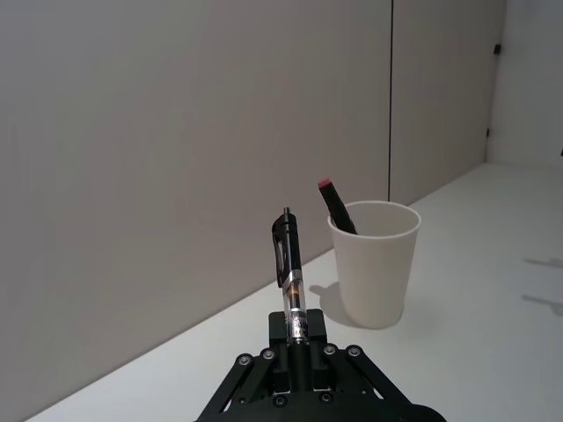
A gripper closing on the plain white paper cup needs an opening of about 7.1 cm.
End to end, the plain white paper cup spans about 13.0 cm.
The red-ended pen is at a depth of 34.7 cm.
